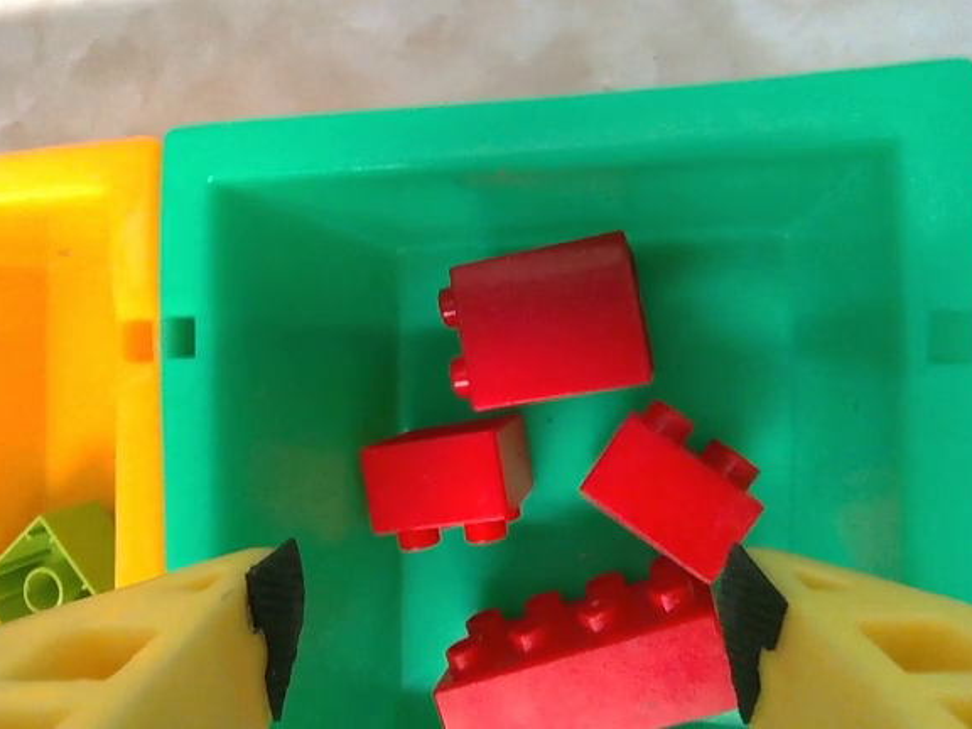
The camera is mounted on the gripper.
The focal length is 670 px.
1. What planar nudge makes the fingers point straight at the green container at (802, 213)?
Just 6.0 cm to the right and 3.5 cm up.
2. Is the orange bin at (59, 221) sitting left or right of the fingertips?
From what I can see, left.
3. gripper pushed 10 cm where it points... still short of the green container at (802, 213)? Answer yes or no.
No.
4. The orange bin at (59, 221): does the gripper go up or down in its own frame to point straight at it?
In the gripper frame, the vertical direction toward the orange bin at (59, 221) is up.
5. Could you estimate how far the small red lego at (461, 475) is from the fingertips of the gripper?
5.1 cm away.
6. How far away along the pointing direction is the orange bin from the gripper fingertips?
6.0 cm along the approach axis.
